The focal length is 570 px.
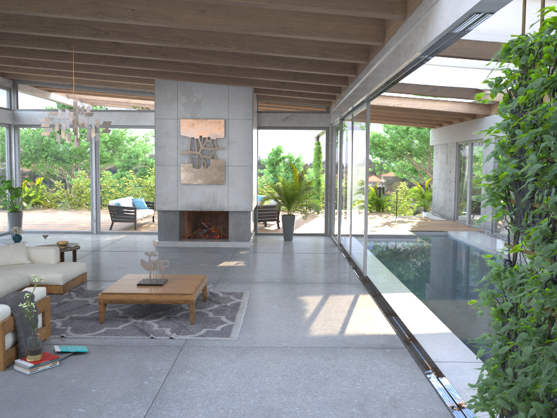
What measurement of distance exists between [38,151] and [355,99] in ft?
28.5

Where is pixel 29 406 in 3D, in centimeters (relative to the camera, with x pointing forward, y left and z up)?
(410, 180, -142)

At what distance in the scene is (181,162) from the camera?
468 inches

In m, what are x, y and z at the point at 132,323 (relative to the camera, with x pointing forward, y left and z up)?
(6.21, 1.59, -1.25)

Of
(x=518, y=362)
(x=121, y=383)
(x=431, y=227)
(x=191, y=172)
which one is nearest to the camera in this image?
(x=518, y=362)

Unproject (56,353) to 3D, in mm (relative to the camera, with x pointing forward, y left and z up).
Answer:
(5151, 2015, -1308)

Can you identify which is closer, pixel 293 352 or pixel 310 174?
pixel 293 352

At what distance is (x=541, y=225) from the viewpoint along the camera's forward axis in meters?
2.30

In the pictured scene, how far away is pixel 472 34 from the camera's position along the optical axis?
7.71 metres

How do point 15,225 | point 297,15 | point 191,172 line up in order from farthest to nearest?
point 15,225 → point 191,172 → point 297,15

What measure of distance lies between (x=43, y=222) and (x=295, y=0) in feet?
36.0

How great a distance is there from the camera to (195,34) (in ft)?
25.0

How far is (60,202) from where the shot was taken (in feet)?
46.3

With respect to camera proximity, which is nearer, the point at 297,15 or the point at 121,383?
the point at 121,383

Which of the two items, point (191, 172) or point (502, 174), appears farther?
point (191, 172)

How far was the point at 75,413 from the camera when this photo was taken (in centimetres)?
398

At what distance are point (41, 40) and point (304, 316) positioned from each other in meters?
5.97

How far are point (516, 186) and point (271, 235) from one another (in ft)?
37.1

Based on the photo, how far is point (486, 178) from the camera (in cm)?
287

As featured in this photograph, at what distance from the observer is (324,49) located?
7629 mm

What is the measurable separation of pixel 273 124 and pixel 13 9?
26.2ft

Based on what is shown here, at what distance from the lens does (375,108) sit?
53.6ft

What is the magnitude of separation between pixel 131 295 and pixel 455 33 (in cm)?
414
